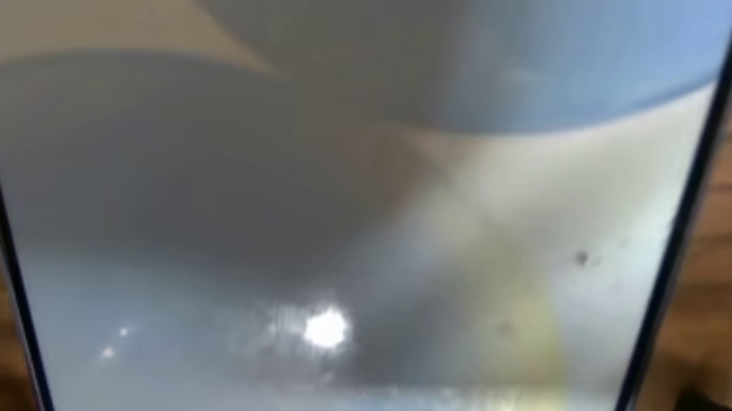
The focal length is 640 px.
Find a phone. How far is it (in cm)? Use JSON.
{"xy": [345, 108], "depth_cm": 6.3}
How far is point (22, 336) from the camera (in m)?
0.083
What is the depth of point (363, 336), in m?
0.076
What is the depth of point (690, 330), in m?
0.084
